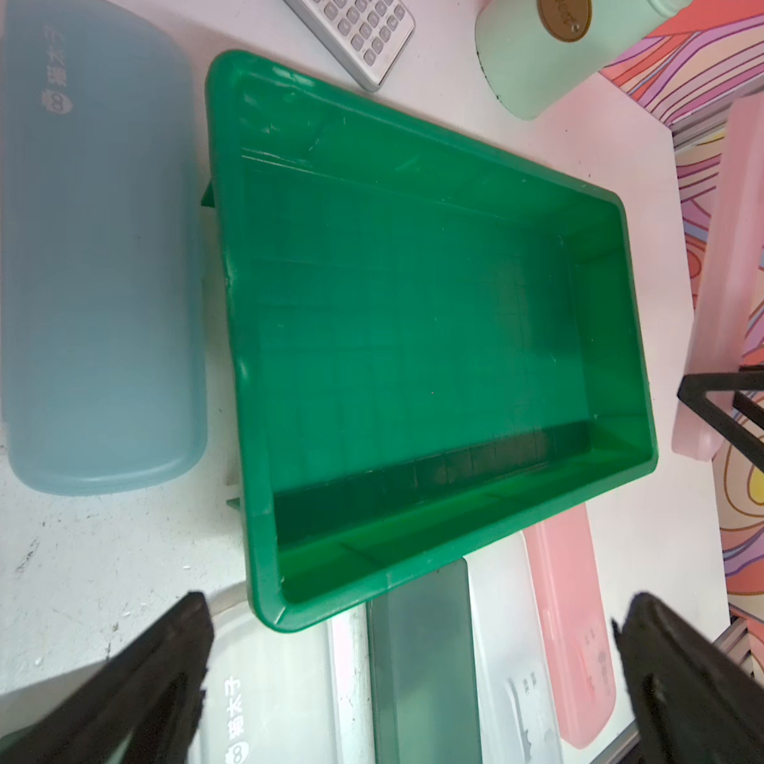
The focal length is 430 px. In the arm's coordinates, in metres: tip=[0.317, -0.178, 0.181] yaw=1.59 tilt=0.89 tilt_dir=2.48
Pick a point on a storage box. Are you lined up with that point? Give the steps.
Storage box: at (230, 278)
Spot straight below the gripper: (258, 544)
Offset right in the picture: about -0.020 m
Offset up in the picture: about 0.104 m
Picture right, in the arm's axes = (cos(yaw), sin(yaw)) = (cos(1.59), sin(1.59)) = (-0.019, 1.000)
Picture up, in the arm's axes = (-sin(yaw), cos(yaw)) = (-1.000, -0.019)
Move = offset right * picture right + offset up * picture up = -0.020 * (-0.019, 1.000) + 0.104 * (-1.000, -0.019) = (-0.104, -0.022) m
New position = tip + move = (0.317, -0.178) + (-0.104, -0.022) = (0.213, -0.200) m
Distance to move = sqrt((-0.104)^2 + (-0.022)^2) = 0.106 m
Lined up (within 0.02 m)? 0.106 >= 0.02, so no
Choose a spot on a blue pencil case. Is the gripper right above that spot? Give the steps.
Blue pencil case: at (99, 265)
Spot straight below the gripper: (258, 544)
Offset right in the picture: about -0.065 m
Offset up in the picture: about 0.113 m
Picture right, in the arm's axes = (cos(yaw), sin(yaw)) = (cos(1.59), sin(1.59)) = (-0.019, 1.000)
Picture up, in the arm's axes = (-sin(yaw), cos(yaw)) = (-1.000, -0.019)
Move = offset right * picture right + offset up * picture up = -0.065 * (-0.019, 1.000) + 0.113 * (-1.000, -0.019) = (-0.112, -0.067) m
New position = tip + move = (0.317, -0.178) + (-0.112, -0.067) = (0.205, -0.245) m
Distance to move = sqrt((-0.112)^2 + (-0.067)^2) = 0.131 m
Lined up (within 0.02 m)? 0.131 >= 0.02, so no
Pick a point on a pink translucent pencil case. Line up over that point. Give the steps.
Pink translucent pencil case: at (736, 253)
Spot straight below the gripper: (258, 544)
Offset right in the picture: about 0.251 m
Offset up in the picture: about 0.150 m
Picture right, in the arm's axes = (cos(yaw), sin(yaw)) = (cos(1.59), sin(1.59)) = (-0.019, 1.000)
Picture up, in the arm's axes = (-sin(yaw), cos(yaw)) = (-1.000, -0.019)
Move = offset right * picture right + offset up * picture up = 0.251 * (-0.019, 1.000) + 0.150 * (-1.000, -0.019) = (-0.155, 0.248) m
New position = tip + move = (0.317, -0.178) + (-0.155, 0.248) = (0.162, 0.070) m
Distance to move = sqrt((-0.155)^2 + 0.248^2) = 0.292 m
Lined up before moving (within 0.02 m)? 0.292 >= 0.02, so no
